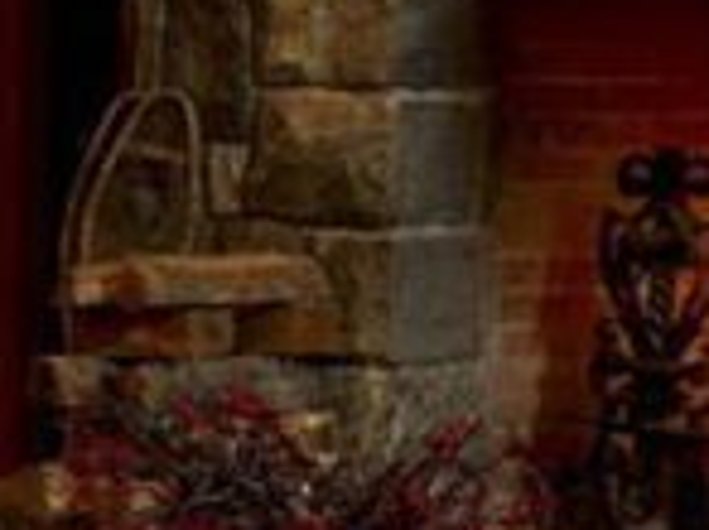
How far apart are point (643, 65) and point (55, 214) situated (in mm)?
1296

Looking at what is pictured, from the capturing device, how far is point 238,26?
5.98 m

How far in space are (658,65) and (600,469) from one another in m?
0.65

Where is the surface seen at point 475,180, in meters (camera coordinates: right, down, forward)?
(0.19, -0.13, 5.92)

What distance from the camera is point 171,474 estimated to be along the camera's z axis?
4255mm

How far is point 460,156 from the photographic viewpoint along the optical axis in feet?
19.3

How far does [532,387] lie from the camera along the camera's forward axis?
20.2ft

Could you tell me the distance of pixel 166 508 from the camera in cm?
424

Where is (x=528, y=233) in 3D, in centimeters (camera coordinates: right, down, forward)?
(28, -5, 613)

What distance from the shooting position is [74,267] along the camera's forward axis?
19.3ft

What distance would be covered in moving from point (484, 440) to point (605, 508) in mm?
231

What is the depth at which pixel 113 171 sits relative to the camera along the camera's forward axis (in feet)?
20.0

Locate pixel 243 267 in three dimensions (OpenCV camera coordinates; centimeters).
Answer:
(-17, 0, 583)

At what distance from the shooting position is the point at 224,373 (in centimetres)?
586

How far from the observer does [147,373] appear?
5782mm

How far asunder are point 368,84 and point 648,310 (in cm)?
61

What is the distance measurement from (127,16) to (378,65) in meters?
0.58
